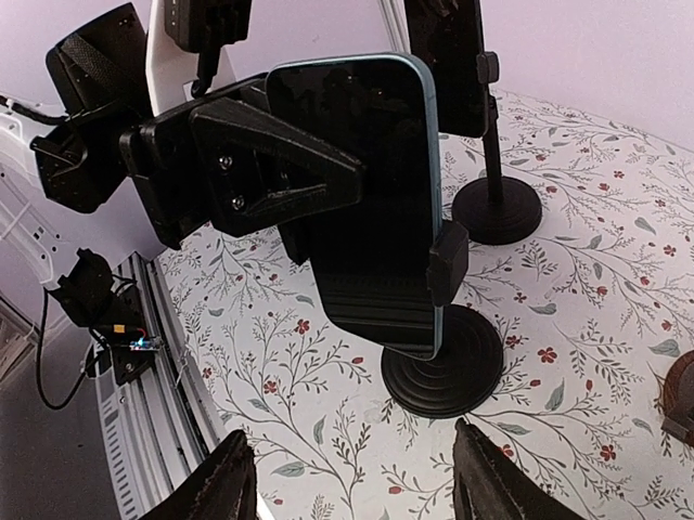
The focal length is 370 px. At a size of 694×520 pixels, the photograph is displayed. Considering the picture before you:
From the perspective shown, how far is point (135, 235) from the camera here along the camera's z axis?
65.0 centimetres

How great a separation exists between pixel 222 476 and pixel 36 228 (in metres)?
0.453

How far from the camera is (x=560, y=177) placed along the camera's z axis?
16.89 inches

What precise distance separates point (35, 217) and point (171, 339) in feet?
0.807

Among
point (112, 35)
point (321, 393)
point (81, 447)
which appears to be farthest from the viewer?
point (81, 447)

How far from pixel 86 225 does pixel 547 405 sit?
760mm

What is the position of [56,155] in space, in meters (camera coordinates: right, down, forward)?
(-0.208, -0.073, 0.200)

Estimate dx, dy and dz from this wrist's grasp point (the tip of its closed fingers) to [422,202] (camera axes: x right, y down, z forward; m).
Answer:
(0.024, -0.072, 0.033)

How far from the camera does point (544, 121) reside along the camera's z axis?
52.3cm

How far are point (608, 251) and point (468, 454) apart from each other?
357 mm

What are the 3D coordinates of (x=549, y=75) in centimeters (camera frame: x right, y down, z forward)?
(35.1, -31.9, 52.5)

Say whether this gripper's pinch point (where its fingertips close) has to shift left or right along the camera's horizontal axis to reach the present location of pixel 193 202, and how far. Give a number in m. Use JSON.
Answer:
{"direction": "left", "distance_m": 0.076}

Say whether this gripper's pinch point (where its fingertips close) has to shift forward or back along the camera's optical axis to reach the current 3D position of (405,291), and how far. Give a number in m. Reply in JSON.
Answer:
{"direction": "forward", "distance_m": 0.065}

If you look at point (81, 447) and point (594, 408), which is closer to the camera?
point (594, 408)

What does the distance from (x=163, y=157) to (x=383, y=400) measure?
0.879 feet

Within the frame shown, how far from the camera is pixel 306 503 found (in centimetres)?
26.6

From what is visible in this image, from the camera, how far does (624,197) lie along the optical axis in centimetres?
36.9

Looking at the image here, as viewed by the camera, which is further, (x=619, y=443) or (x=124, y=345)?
(x=124, y=345)

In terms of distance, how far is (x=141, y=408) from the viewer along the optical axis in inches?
15.20

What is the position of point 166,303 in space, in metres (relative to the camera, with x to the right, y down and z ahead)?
(-0.275, 0.069, 0.511)

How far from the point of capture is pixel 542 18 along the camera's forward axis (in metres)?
0.459

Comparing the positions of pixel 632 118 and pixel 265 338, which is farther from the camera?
pixel 632 118

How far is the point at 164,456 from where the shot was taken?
13.06 inches

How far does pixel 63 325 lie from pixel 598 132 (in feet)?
3.343

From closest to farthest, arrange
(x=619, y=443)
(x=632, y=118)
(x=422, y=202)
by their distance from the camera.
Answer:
(x=422, y=202), (x=619, y=443), (x=632, y=118)

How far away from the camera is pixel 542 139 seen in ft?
1.613

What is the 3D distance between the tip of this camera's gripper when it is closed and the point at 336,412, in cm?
24.3
